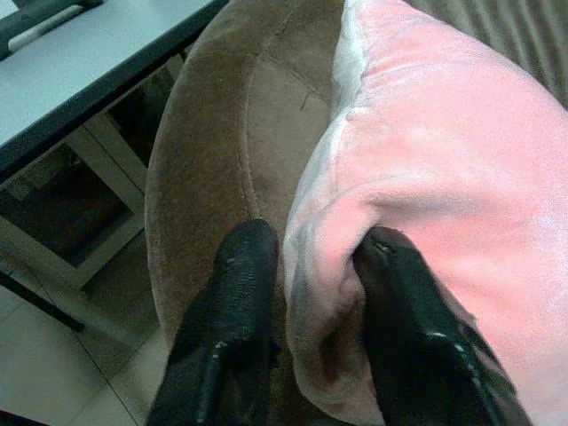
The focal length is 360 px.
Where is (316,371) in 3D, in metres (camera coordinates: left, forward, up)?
(-0.008, 0.092, -0.040)

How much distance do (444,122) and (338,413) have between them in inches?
3.85

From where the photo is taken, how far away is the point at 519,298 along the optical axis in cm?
9.3

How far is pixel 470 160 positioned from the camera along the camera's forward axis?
0.11 metres

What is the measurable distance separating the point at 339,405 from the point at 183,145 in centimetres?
26.1

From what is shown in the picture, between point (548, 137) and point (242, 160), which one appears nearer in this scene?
point (548, 137)

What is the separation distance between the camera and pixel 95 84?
37.7 centimetres

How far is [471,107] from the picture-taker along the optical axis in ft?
0.43

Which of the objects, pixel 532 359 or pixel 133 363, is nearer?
pixel 532 359

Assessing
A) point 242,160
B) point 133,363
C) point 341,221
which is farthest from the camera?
point 133,363

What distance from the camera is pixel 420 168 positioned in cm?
10.4

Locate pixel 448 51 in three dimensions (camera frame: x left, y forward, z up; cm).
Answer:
(-7.6, 16.9, 7.7)

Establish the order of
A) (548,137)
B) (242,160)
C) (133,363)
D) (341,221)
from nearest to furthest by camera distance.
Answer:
(341,221) → (548,137) → (242,160) → (133,363)

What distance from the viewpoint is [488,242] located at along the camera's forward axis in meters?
0.10

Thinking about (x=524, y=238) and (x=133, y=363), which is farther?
(x=133, y=363)

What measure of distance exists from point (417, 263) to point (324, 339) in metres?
0.03

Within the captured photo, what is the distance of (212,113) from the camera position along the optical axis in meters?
0.31

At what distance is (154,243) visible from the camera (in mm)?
292

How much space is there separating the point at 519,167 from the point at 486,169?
0.02 meters

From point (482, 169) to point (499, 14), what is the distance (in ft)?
1.22

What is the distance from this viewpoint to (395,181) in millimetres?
96

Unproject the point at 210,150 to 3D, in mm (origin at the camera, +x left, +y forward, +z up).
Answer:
(61, 293, 52)

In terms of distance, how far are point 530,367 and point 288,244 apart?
68 millimetres
